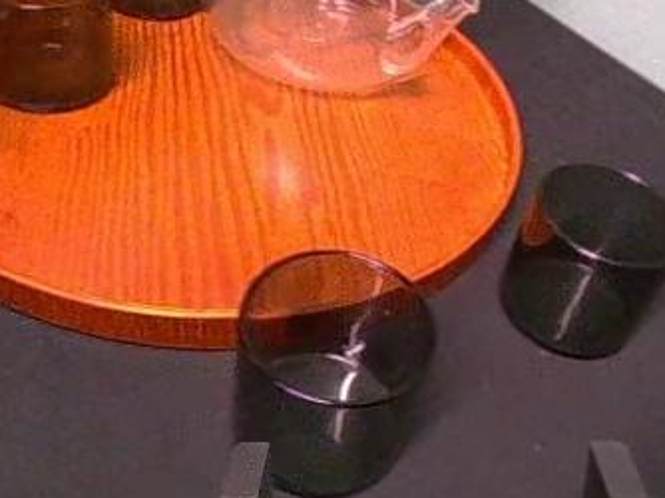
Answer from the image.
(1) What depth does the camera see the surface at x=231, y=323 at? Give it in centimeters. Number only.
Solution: 30.0
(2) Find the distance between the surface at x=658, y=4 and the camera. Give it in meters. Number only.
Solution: 0.505
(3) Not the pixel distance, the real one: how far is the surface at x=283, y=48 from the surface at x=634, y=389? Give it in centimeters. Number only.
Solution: 24.6
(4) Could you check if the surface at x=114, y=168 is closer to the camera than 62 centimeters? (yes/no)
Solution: Yes.
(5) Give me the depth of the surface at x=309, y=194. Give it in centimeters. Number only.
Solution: 38.3
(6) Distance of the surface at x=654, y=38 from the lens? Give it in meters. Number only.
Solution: 0.516
